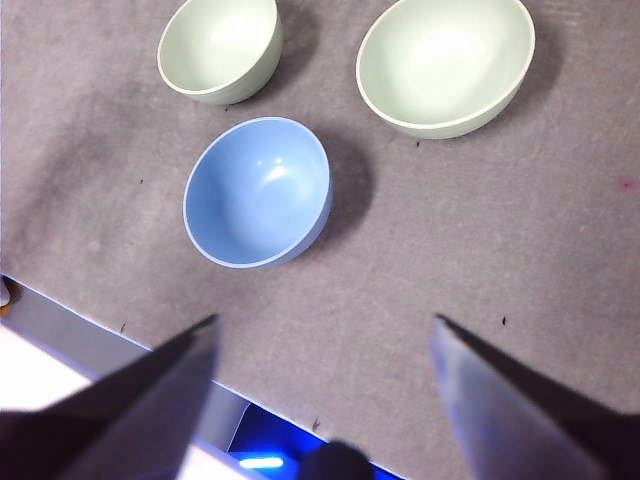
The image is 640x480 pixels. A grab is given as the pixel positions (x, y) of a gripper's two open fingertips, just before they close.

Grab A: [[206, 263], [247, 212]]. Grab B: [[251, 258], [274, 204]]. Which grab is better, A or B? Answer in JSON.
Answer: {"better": "A", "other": "too_narrow"}

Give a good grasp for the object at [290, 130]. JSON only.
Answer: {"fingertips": [[239, 285], [261, 225]]}

